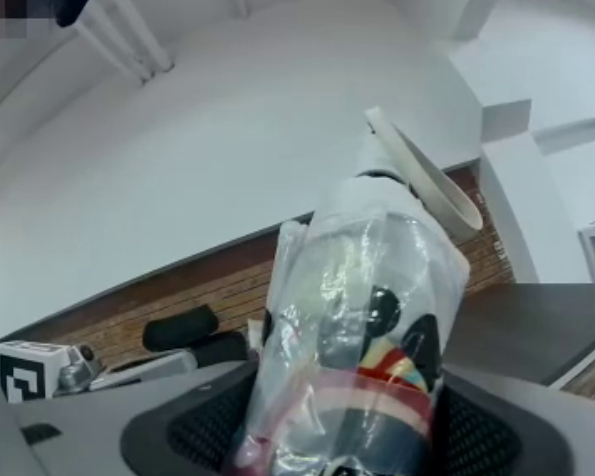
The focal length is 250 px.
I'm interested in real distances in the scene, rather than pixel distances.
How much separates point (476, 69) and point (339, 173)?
1025 millimetres

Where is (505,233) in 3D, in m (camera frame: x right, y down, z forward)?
(1.196, -0.027, 1.167)

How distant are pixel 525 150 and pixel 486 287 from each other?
34.76 inches

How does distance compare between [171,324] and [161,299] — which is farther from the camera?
[161,299]

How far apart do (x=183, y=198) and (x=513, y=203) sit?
1833 millimetres

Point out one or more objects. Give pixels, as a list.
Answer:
- umbrella [354,319]

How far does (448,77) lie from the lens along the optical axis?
3.836 feet

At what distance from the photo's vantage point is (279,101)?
1.42 m

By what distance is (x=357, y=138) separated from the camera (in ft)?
4.28

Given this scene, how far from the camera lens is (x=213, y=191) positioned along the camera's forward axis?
1373 millimetres

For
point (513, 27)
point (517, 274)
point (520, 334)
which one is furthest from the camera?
point (513, 27)

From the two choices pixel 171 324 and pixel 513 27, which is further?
pixel 513 27

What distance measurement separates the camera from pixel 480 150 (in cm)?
117.1

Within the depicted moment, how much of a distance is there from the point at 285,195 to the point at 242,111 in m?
0.61

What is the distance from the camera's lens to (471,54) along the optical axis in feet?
3.54

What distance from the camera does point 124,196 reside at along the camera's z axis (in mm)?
1462

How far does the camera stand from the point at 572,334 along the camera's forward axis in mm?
354

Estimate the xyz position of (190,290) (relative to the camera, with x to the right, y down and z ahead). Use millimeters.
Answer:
(-630, 303, 1450)
